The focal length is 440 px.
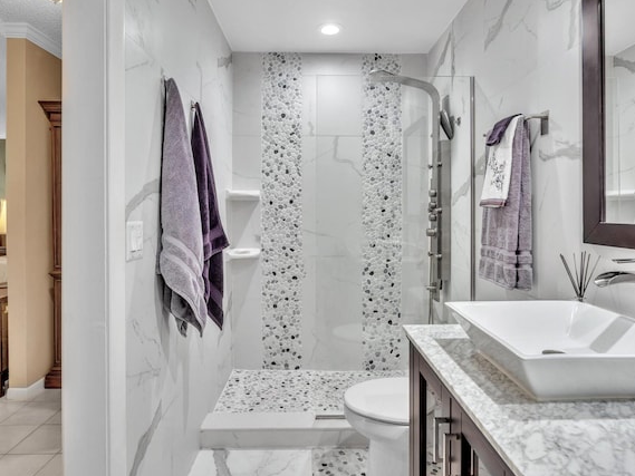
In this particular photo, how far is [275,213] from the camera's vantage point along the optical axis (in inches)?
117

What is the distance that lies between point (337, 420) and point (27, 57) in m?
2.23

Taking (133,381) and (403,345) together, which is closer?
(133,381)

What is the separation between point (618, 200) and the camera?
129cm

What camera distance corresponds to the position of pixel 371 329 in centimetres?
259

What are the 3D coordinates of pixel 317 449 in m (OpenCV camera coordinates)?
(0.00, 1.15, 2.38)

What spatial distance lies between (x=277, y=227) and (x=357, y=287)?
28.4 inches

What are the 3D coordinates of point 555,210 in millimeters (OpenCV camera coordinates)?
(891, -105, 1640)

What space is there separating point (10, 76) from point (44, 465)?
1.49m

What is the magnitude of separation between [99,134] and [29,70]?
2.09 feet

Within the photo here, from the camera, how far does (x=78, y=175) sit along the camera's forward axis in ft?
4.23

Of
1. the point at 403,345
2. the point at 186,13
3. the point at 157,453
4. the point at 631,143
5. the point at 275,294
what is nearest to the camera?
the point at 631,143

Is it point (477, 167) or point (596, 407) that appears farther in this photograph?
point (477, 167)

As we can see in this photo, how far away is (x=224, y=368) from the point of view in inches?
114

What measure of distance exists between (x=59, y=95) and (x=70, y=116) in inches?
18.6

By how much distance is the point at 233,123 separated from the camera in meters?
3.16

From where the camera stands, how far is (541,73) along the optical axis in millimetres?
1703

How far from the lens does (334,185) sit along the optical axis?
2581 millimetres

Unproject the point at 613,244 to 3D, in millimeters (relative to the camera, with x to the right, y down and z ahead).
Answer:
(875, 19, 1298)

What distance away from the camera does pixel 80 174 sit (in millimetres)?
1289

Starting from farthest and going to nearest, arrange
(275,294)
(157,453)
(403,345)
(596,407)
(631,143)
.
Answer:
(275,294)
(403,345)
(157,453)
(631,143)
(596,407)

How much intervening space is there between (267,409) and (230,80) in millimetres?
2216
